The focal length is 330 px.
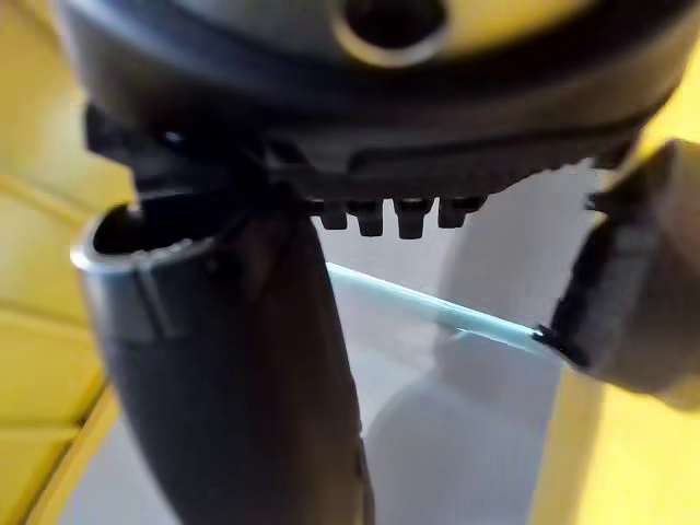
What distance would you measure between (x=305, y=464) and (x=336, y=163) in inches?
2.59

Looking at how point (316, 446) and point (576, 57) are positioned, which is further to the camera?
point (316, 446)

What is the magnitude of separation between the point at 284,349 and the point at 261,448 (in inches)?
0.78

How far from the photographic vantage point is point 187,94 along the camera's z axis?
5.6 centimetres

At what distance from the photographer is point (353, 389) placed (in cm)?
10.1

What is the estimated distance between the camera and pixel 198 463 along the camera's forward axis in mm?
59

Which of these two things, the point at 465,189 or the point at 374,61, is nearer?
the point at 374,61

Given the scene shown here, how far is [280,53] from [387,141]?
0.073 feet

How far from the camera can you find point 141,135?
0.202 feet

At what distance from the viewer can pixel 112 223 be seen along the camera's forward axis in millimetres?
64

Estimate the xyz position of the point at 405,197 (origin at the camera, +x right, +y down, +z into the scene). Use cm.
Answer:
(1.1, -1.6, 7.6)

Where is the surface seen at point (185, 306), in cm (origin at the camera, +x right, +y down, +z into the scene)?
(-2.3, 0.5, 4.4)

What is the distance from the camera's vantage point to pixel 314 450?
0.077m

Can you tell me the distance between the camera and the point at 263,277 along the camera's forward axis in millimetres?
49

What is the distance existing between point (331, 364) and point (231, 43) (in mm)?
66

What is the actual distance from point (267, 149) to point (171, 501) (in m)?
0.071

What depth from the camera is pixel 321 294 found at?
6.5 centimetres

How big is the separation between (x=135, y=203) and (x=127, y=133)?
0.014 metres

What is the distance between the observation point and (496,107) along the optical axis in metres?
0.045

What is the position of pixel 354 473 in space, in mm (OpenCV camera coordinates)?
(-1, 59, 94)
